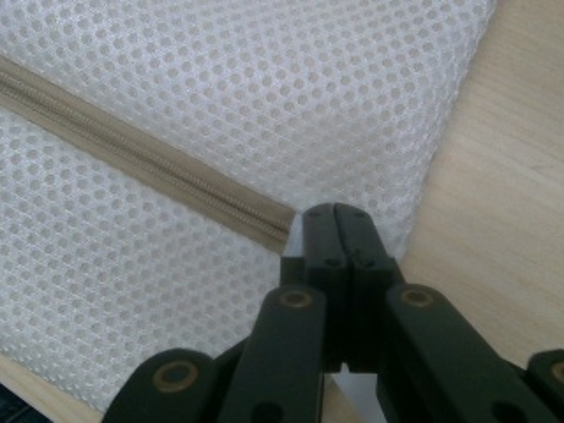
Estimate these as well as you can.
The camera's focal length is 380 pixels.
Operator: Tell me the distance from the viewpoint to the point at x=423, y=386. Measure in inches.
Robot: 2.1 in
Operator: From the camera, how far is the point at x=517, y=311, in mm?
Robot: 127 mm
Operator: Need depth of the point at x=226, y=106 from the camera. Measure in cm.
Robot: 13.0 cm
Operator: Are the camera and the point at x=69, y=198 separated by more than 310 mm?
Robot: no
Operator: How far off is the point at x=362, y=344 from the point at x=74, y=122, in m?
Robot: 0.123 m
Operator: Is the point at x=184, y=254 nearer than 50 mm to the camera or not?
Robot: no
